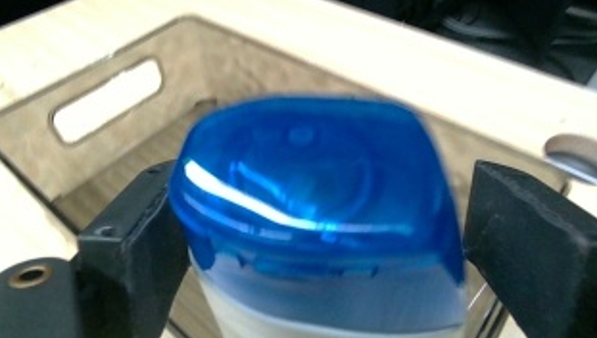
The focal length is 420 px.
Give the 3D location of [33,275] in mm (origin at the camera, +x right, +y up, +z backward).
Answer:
(-41, -17, -64)

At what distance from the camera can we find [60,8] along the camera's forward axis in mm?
475

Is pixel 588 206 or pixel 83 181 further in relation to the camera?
pixel 83 181

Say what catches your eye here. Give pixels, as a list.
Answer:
- blue cap (315, 183)

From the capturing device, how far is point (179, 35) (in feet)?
0.97

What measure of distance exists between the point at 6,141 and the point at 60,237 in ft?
0.23

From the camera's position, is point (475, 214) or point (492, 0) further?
point (492, 0)

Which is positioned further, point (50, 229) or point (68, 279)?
point (50, 229)

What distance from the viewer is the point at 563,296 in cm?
7.1

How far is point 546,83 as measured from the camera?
1.128 ft

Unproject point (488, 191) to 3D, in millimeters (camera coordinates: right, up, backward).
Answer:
(42, -5, -93)

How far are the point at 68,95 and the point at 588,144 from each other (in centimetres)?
35.1

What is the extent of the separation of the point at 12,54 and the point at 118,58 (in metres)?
0.23

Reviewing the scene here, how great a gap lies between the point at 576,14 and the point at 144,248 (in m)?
1.94

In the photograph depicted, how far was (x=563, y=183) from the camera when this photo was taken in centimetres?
17.8

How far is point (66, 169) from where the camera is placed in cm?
27.4

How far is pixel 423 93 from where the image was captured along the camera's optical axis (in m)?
0.34

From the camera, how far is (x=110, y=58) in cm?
26.0
